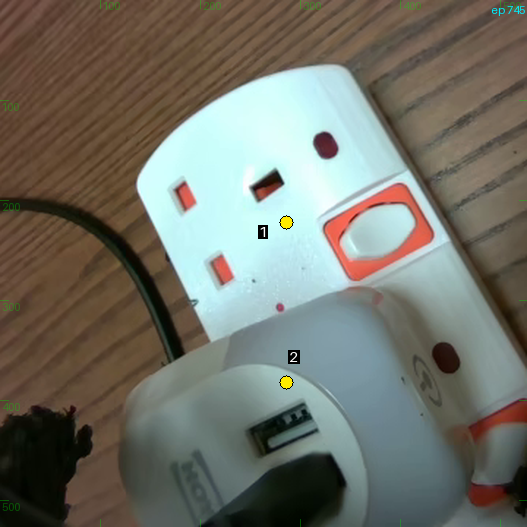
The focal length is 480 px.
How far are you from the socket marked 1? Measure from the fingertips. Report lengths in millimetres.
48mm

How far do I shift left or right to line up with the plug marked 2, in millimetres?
left by 3mm

